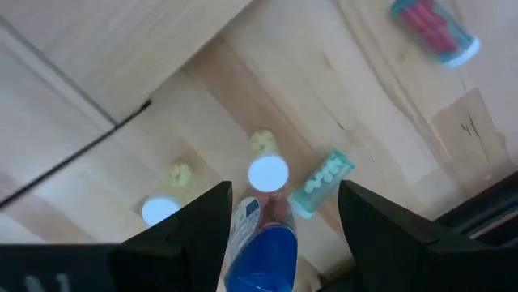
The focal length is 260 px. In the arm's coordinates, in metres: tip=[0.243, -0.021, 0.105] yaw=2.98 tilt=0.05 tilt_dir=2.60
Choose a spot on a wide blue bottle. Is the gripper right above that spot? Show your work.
Wide blue bottle: pixel (263, 251)
Where the gripper would land: (269, 116)
Error right in the picture: about -0.009 m
Error up in the picture: about -0.069 m
Picture right, in the arm's axes = (cos(yaw), sin(yaw)) = (cos(2.98), sin(2.98)) = (-0.987, 0.161)
Picture up, in the arm's axes = (-sin(yaw), cos(yaw)) = (-0.161, -0.987)
Move = error right * picture right + error up * picture up = -0.009 * (-0.987, 0.161) + (-0.069) * (-0.161, -0.987) = (0.020, 0.067) m
Goal = tip + move = (0.243, -0.021) + (0.020, 0.067) = (0.263, 0.046) m
Length of the move = sqrt(0.020^2 + 0.067^2) = 0.070 m
Lined up (within 0.02 m)? 0.070 >= 0.02, so no
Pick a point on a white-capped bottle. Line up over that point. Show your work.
White-capped bottle: pixel (269, 172)
Where the gripper would land: (269, 116)
Error right in the picture: about -0.005 m
Error up in the picture: about -0.021 m
Picture right, in the arm's axes = (cos(yaw), sin(yaw)) = (cos(2.98), sin(2.98)) = (-0.987, 0.161)
Picture up, in the arm's axes = (-sin(yaw), cos(yaw)) = (-0.161, -0.987)
Move = error right * picture right + error up * picture up = -0.005 * (-0.987, 0.161) + (-0.021) * (-0.161, -0.987) = (0.008, 0.020) m
Goal = tip + move = (0.243, -0.021) + (0.008, 0.020) = (0.251, -0.001) m
Length of the move = sqrt(0.008^2 + 0.020^2) = 0.022 m
Lined up before moving (within 0.02 m)? 0.022 >= 0.02, so no
